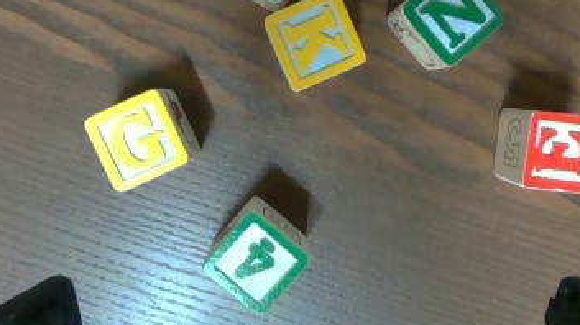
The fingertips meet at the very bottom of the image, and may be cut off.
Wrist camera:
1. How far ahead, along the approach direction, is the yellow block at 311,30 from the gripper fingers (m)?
0.122 m
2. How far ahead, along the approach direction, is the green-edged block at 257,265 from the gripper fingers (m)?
0.086 m
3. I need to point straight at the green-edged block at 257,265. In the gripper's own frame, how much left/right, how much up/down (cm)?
1.9 cm left, 6.5 cm down
